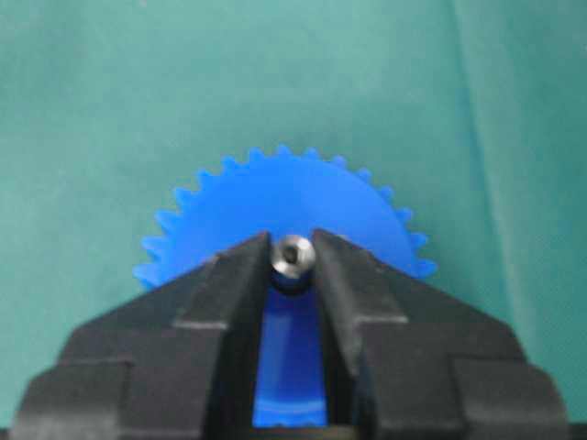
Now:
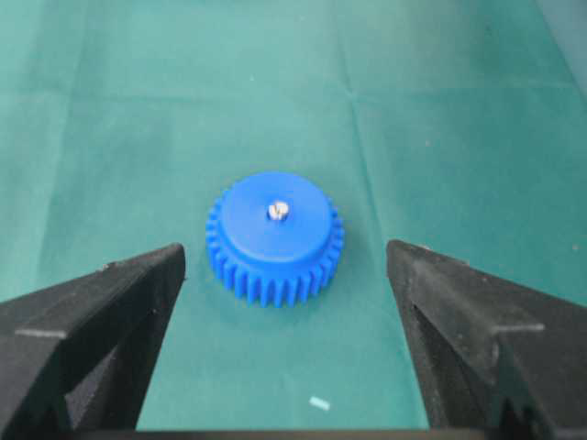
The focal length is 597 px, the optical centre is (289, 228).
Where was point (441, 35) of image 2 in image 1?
out of view
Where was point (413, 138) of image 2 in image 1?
[572, 41]
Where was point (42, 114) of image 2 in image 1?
out of view
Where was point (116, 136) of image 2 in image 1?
out of view
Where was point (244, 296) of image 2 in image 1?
out of view
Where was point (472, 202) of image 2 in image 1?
out of view
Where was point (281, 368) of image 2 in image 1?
out of view
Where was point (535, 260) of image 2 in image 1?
out of view
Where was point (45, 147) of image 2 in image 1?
out of view
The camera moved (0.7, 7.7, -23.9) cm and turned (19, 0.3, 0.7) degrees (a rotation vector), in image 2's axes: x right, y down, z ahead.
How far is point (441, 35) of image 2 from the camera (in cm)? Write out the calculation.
Same point in image 1: out of view, so can't triangulate
Depth ~ 56.0 cm
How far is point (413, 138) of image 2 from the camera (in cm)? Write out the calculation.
Same point in image 1: (572, 41)
Lens distortion: small
Corrected for the turn = (572, 41) rotated by (-19, -0.3, -0.7) degrees = (554, 242)
Disparity in x = 554 - 413 = 141 px
Pixels from centre = 554 - 289 = 265 px
Depth = (focal length * move right - pixels from centre * move ahead) / disparity = (597 * 0.7 - 265 * (-23.9)) / 141 = (417.9 - (-6333.5)) / 141 = 6751.4 / 141 = 47.9 cm
